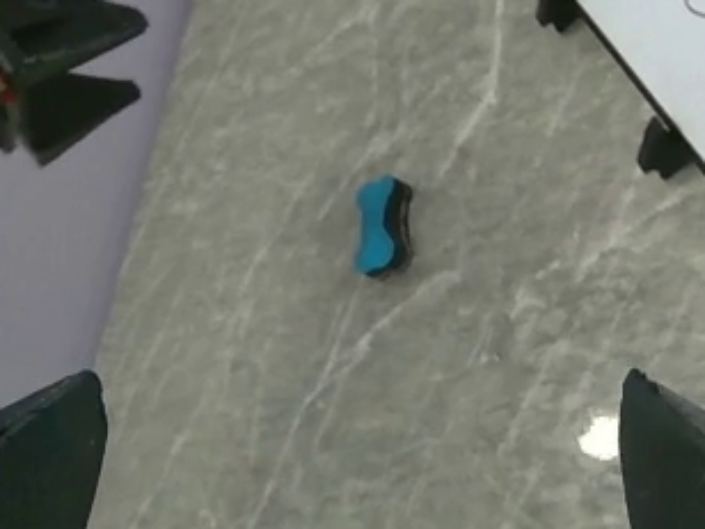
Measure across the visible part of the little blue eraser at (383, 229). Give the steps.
Real span ≈ 7.3 cm
Edge pixels: (382, 276), (386, 177)
Span in the image = √((386 - 382)² + (276 - 177)²) = 99 px
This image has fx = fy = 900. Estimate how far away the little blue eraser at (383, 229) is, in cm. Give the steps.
Distance from the camera = focal length · real span / span in the image = 900 · 7.3 / 99 = 66.4 cm
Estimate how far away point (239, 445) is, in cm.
70.1
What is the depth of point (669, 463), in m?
0.12
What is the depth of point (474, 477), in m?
0.53
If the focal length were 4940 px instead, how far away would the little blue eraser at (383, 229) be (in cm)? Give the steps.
Distance from the camera = focal length · real span / span in the image = 4940 · 7.3 / 99 = 364.3 cm
